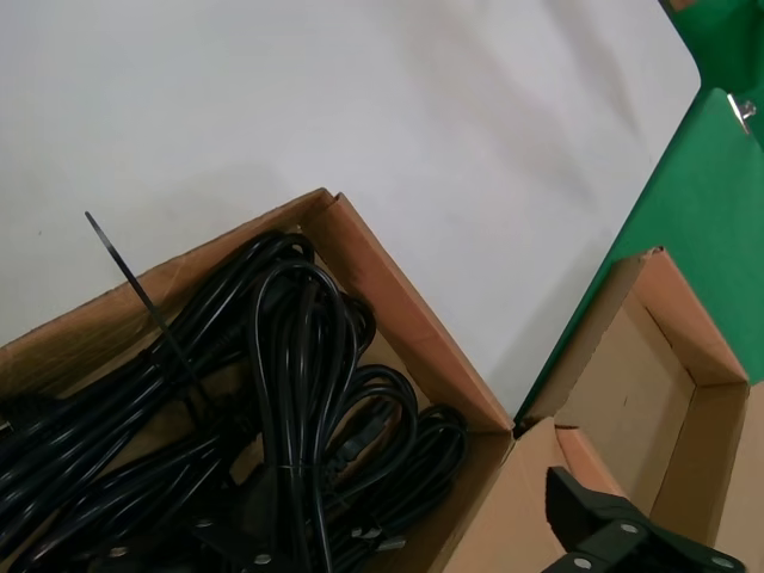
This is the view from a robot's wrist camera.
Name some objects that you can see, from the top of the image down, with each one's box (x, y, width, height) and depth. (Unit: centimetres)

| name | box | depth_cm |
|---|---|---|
| brown cardboard box | [0, 190, 512, 382] | 19.4 |
| black cable tie | [85, 211, 116, 173] | 19.8 |
| black power cable | [0, 232, 467, 341] | 22.3 |
| brown cardboard box | [529, 249, 235, 323] | 48.4 |

